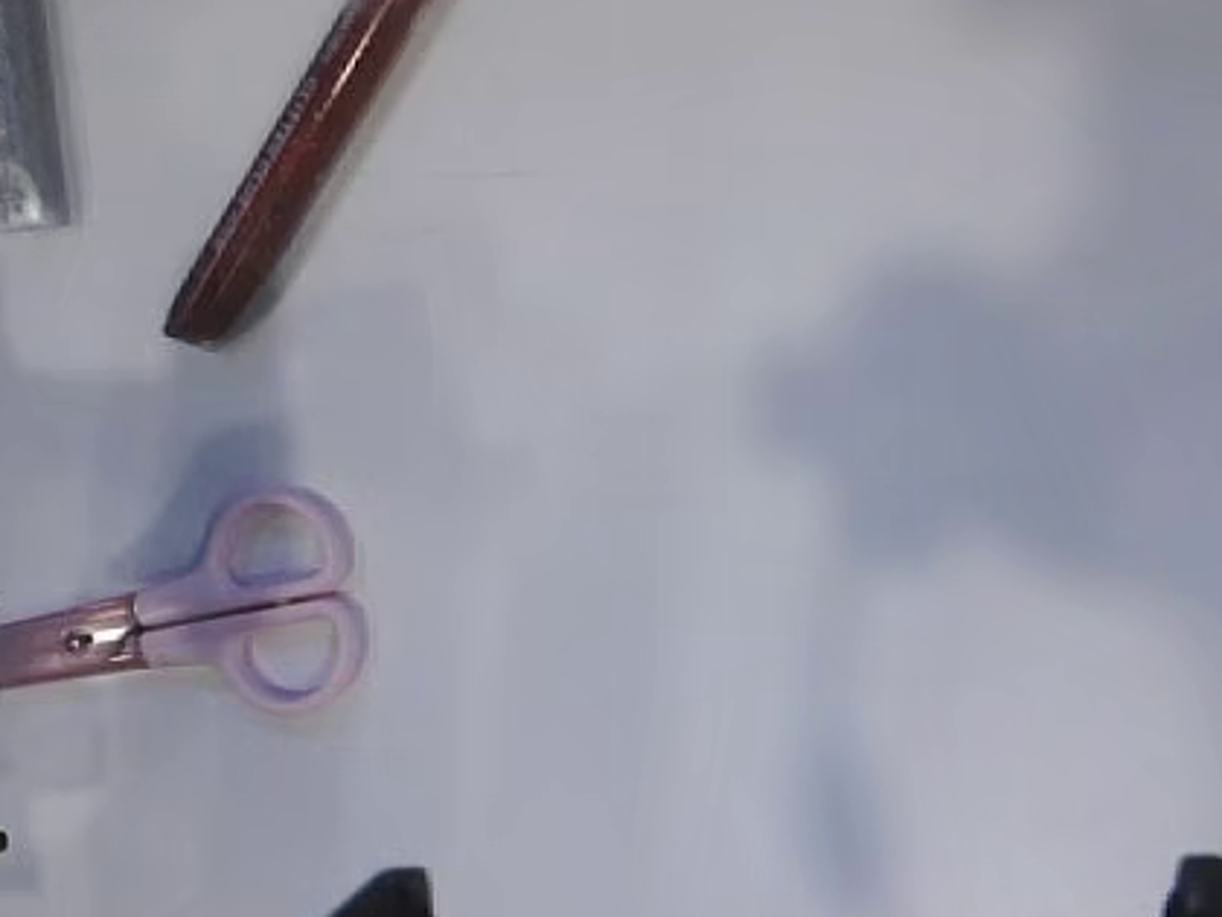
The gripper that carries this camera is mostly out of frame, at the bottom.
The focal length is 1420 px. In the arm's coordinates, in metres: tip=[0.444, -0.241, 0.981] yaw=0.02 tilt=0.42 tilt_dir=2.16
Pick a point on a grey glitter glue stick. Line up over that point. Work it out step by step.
Grey glitter glue stick: pixel (13, 91)
Where the gripper would land: (977, 652)
Gap right in the image ≈ -0.234 m
Gap up in the image ≈ 0.131 m
Image right, in the arm's axes = (cos(yaw), sin(yaw)) = (cos(0.02), sin(0.02)) = (1.000, 0.020)
Image up, in the arm's axes = (-sin(yaw), cos(yaw)) = (-0.020, 1.000)
Move = gap right × image right + gap up × image up = -0.234 × (1.000, 0.020) + 0.131 × (-0.020, 1.000) = (-0.237, 0.126) m
Target = tip + move = (0.444, -0.241) + (-0.237, 0.126) = (0.207, -0.115) m
Length of the move = √((-0.237)² + 0.126²) = 0.268 m
Lined up before the move (within 0.02 m)? 0.268 ≥ 0.02, so no
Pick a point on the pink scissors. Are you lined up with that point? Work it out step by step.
Pink scissors: pixel (144, 624)
Where the gripper would land: (977, 652)
Gap right in the image ≈ -0.202 m
Gap up in the image ≈ 0.002 m
Image right, in the arm's axes = (cos(yaw), sin(yaw)) = (cos(0.02), sin(0.02)) = (1.000, 0.020)
Image up, in the arm's axes = (-sin(yaw), cos(yaw)) = (-0.020, 1.000)
Move = gap right × image right + gap up × image up = -0.202 × (1.000, 0.020) + 0.002 × (-0.020, 1.000) = (-0.202, -0.002) m
Target = tip + move = (0.444, -0.241) + (-0.202, -0.002) = (0.242, -0.243) m
Length of the move = √((-0.202)² + (-0.002)²) = 0.202 m
Lined up (within 0.02 m)? 0.202 ≥ 0.02, so no
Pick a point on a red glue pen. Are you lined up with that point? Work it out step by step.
Red glue pen: pixel (306, 149)
Where the gripper would land: (977, 652)
Gap right in the image ≈ -0.156 m
Gap up in the image ≈ 0.112 m
Image right, in the arm's axes = (cos(yaw), sin(yaw)) = (cos(0.02), sin(0.02)) = (1.000, 0.020)
Image up, in the arm's axes = (-sin(yaw), cos(yaw)) = (-0.020, 1.000)
Move = gap right × image right + gap up × image up = -0.156 × (1.000, 0.020) + 0.112 × (-0.020, 1.000) = (-0.158, 0.109) m
Target = tip + move = (0.444, -0.241) + (-0.158, 0.109) = (0.286, -0.132) m
Length of the move = √((-0.158)² + 0.109²) = 0.192 m
Lined up (within 0.02 m)? 0.192 ≥ 0.02, so no
